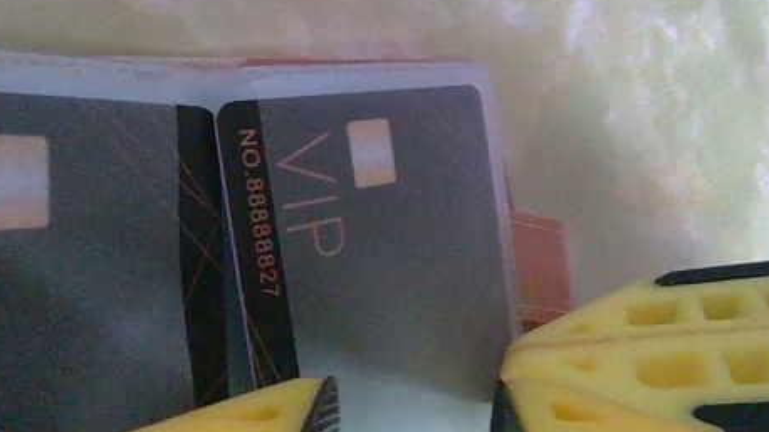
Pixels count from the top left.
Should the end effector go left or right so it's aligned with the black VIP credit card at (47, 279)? left
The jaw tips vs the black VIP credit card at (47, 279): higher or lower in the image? lower
